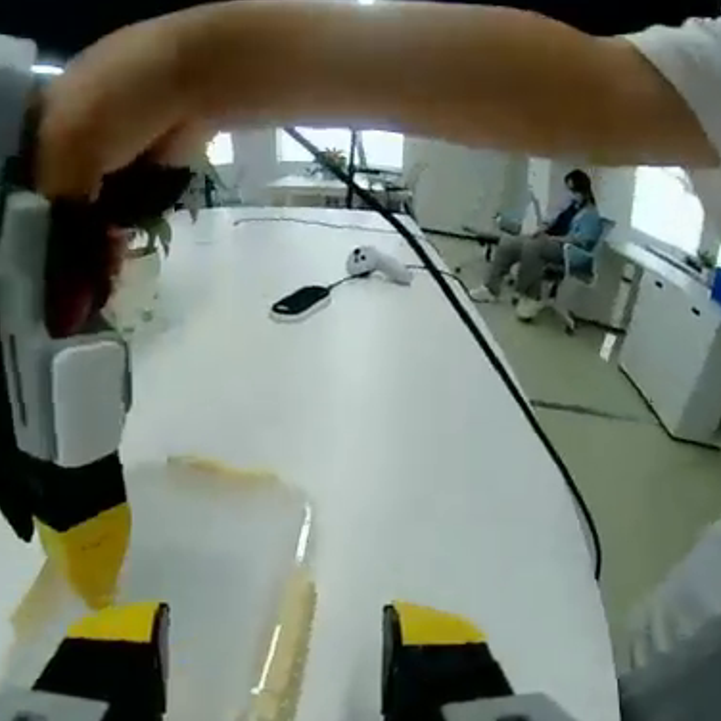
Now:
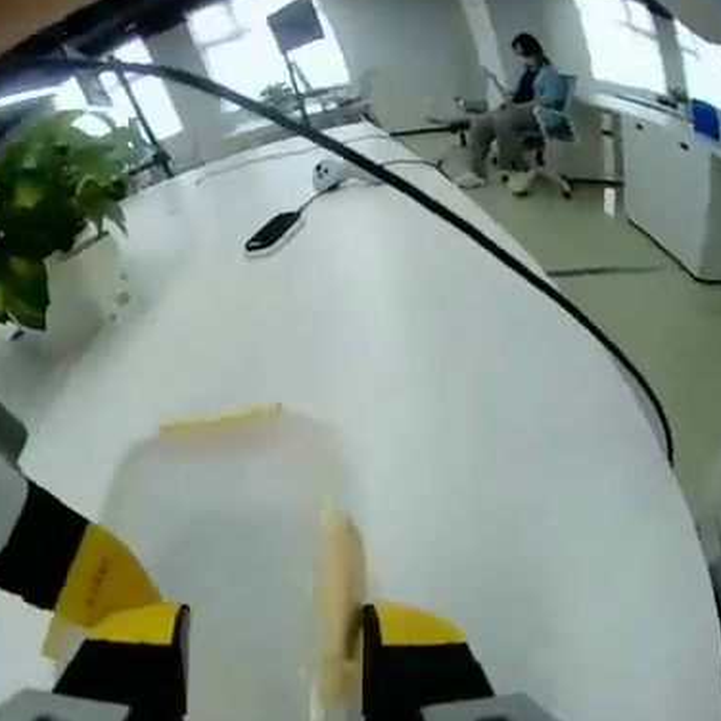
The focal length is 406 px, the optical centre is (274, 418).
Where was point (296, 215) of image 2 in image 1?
[324, 292]
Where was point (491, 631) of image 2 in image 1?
hidden
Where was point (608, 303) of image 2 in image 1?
[578, 442]
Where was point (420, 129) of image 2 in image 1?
[451, 232]
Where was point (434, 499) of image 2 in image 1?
[395, 579]
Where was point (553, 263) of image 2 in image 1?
[537, 393]
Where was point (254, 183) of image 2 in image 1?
[291, 245]
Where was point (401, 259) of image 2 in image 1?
[410, 364]
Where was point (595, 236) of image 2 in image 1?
[584, 376]
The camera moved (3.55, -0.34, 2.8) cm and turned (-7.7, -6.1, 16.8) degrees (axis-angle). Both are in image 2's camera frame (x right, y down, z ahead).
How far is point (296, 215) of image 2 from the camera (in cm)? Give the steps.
Same point in image 1: (324, 292)
Lens distortion: too large to triangulate
Depth by eye ≈ 53.1 cm
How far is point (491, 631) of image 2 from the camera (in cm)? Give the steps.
Same point in image 1: hidden, so can't triangulate
Depth by eye ≈ 14.5 cm
